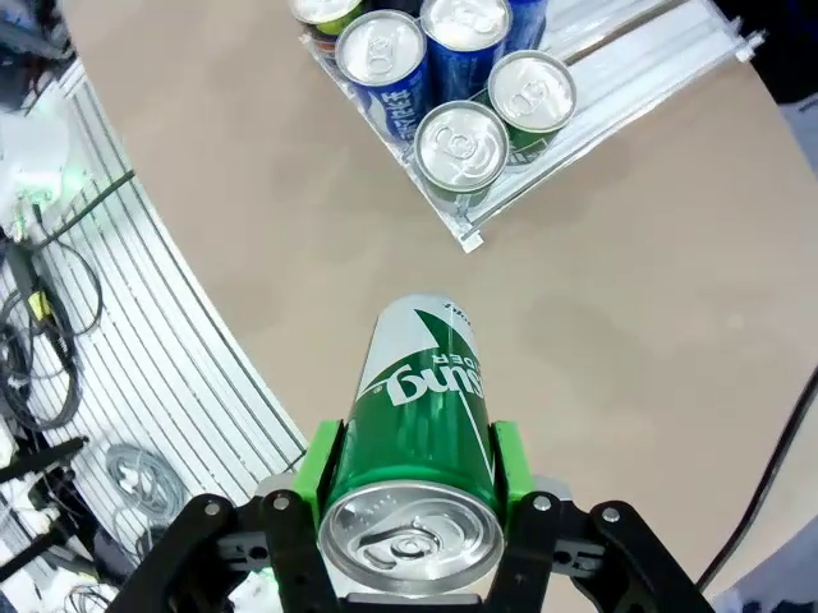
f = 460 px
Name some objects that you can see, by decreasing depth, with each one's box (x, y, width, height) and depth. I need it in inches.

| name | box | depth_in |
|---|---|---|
| coiled black cable | [0, 285, 81, 147] | 23.4 |
| coiled gray cable | [106, 443, 82, 111] | 23.4 |
| clear plastic tray | [381, 0, 379, 252] | 13.3 |
| blue soda can | [336, 10, 95, 132] | 9.3 |
| blue soda can | [421, 0, 90, 102] | 9.0 |

